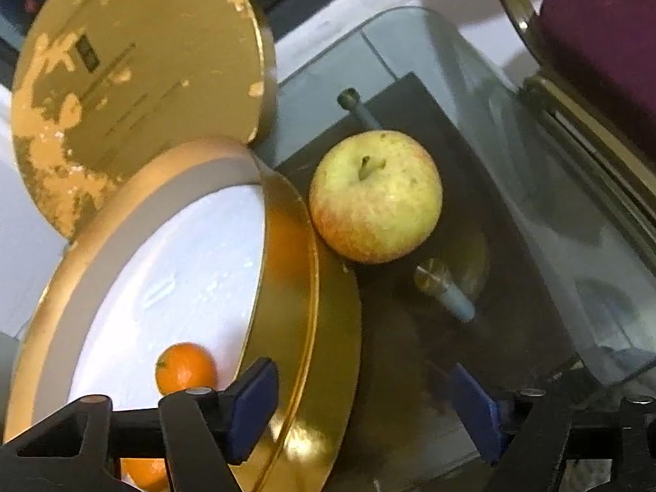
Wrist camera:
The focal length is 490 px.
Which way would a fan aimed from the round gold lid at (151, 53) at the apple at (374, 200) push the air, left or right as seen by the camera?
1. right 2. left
1
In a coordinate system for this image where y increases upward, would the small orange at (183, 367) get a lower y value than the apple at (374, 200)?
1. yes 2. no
1
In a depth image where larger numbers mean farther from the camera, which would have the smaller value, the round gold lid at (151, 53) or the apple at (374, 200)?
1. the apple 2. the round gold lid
1
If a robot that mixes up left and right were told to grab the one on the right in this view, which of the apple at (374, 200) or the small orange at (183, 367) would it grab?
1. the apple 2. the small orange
2
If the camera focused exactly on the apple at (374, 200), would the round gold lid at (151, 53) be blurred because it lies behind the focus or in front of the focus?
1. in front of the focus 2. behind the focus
2
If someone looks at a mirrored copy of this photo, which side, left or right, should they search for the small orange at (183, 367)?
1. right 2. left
1
